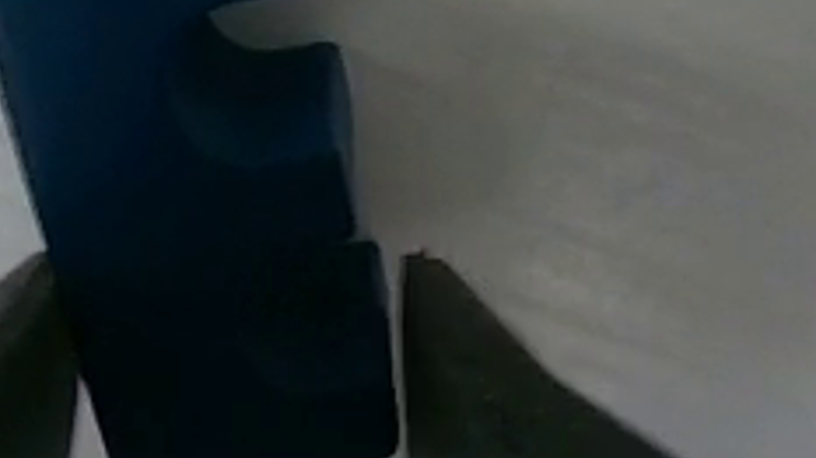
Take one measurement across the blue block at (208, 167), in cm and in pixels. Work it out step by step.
True size ≈ 3.0 cm
Endpoints: (32, 202), (348, 140)
Size in pixels = √((348 - 32)² + (202 - 140)²) = 322 px
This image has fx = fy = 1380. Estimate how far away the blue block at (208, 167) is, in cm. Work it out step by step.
Depth = focal length × true size / size in pixels = 1380 × 3.0 / 322 = 12.9 cm
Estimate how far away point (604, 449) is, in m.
0.091
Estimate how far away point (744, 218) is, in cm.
15.7
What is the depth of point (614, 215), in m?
0.157
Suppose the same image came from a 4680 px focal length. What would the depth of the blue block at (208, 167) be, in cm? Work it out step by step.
Depth = focal length × true size / size in pixels = 4680 × 3.0 / 322 = 43.6 cm
